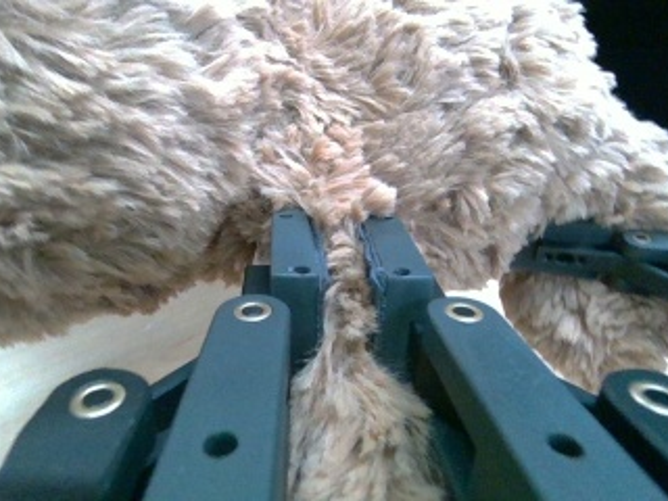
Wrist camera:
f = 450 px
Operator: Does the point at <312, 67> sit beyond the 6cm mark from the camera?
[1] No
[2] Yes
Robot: 2
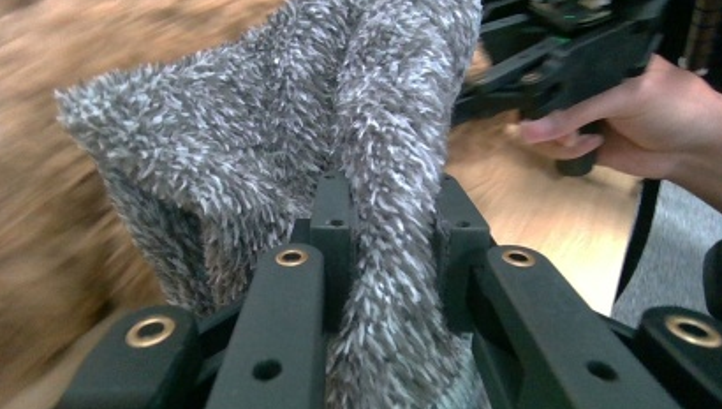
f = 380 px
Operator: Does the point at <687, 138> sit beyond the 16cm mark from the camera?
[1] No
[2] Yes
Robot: 2
